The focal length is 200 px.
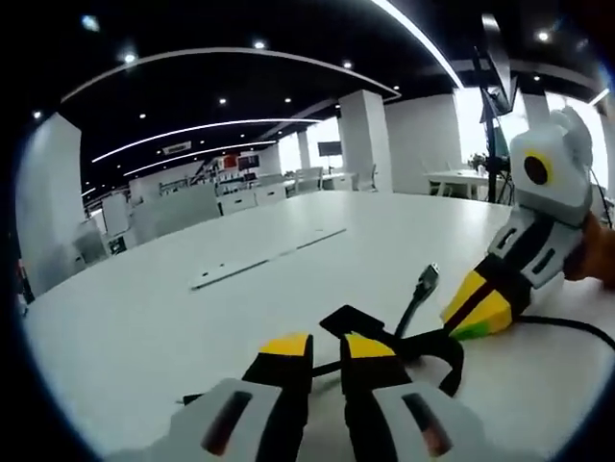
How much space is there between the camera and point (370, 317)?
0.526 feet

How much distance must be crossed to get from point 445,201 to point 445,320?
1.765 ft

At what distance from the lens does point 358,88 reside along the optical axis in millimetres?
3638

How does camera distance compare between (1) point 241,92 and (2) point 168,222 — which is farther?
(1) point 241,92

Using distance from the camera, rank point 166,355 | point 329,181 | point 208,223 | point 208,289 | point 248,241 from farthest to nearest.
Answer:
point 329,181
point 208,223
point 248,241
point 208,289
point 166,355

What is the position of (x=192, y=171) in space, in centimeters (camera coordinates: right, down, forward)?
(-432.9, -219.7, 558.6)

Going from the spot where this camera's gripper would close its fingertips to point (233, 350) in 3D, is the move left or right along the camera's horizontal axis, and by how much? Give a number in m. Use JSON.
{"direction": "left", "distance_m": 0.070}

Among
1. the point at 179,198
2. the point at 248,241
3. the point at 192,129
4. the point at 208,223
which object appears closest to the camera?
the point at 248,241

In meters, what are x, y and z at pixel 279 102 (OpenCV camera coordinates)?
(-1.015, -3.236, 4.041)

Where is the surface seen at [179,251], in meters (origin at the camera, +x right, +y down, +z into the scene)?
(-0.352, 0.036, 0.413)

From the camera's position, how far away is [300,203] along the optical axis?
2.608ft

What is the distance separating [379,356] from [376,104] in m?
4.88

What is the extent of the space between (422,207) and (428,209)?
2.6 centimetres

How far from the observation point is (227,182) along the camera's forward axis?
5.69 m

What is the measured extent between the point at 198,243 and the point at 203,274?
8.82 inches

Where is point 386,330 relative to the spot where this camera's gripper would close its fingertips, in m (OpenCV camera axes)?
(0.054, 0.023, 0.019)

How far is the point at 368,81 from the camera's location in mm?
3149

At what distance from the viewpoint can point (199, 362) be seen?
12.1cm

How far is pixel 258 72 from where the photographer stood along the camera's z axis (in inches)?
97.25

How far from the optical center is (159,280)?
0.27m

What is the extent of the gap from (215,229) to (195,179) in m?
6.14

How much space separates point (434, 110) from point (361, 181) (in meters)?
2.80

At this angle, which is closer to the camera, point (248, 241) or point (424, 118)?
point (248, 241)

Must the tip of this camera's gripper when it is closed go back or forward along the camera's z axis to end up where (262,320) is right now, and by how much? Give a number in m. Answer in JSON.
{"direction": "forward", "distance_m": 0.051}

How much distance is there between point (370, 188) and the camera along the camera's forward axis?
3.39 meters

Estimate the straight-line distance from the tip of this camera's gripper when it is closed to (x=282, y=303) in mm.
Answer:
84

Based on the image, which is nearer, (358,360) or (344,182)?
(358,360)
